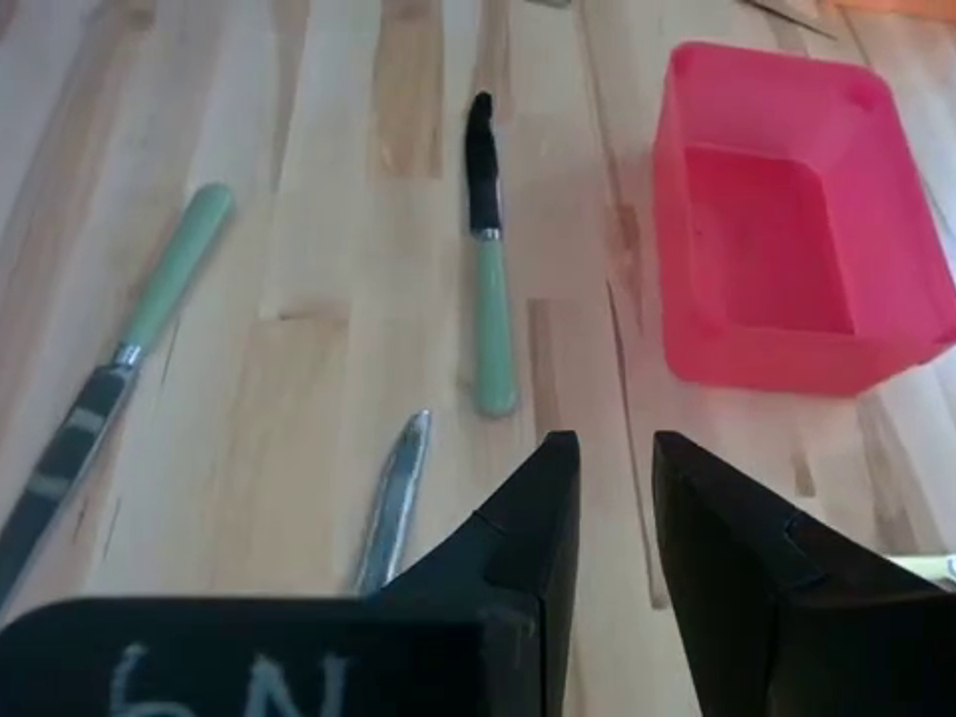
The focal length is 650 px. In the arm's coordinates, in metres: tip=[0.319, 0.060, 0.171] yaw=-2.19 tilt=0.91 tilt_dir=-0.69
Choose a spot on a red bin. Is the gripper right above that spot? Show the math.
Red bin: pixel (791, 220)
Where the gripper would land: (555, 627)
Error right in the picture: about 0.140 m
Error up in the picture: about 0.230 m
Picture right, in the arm's axes = (cos(yaw), sin(yaw)) = (cos(-2.19), sin(-2.19)) = (-0.580, -0.814)
Picture up, in the arm's axes = (-sin(yaw), cos(yaw)) = (0.814, -0.580)
Move = error right * picture right + error up * picture up = 0.140 * (-0.580, -0.814) + 0.230 * (0.814, -0.580) = (0.106, -0.247) m
New position = tip + move = (0.319, 0.060) + (0.106, -0.247) = (0.425, -0.187) m
Distance to move = sqrt(0.106^2 + (-0.247)^2) = 0.269 m
Lined up (within 0.02 m)? 0.269 >= 0.02, so no
